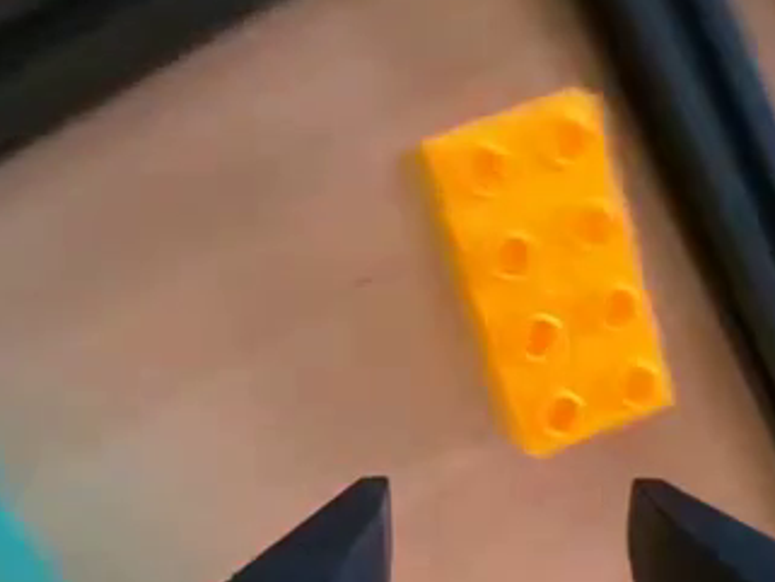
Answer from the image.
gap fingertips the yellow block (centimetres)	5.2
